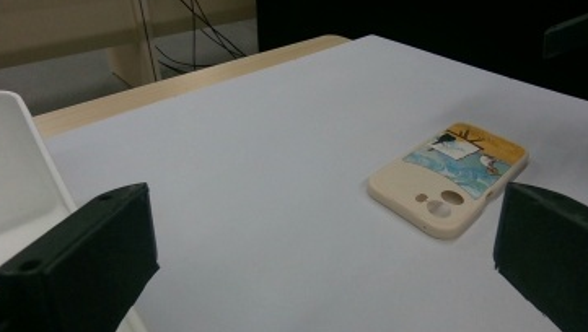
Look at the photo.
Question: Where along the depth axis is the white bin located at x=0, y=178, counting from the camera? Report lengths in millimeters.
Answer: 236 millimeters from the camera.

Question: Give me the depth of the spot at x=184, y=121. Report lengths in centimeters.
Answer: The camera is 38.0 centimeters from the spot at x=184, y=121.

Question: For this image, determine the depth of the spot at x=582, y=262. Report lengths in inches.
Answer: It's about 2.6 inches away.

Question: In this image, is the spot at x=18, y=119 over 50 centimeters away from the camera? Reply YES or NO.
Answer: NO

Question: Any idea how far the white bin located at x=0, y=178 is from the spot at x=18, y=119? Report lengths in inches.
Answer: Close to 1.8 inches.

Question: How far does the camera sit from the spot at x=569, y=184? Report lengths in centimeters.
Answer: The camera is 32.1 centimeters from the spot at x=569, y=184.

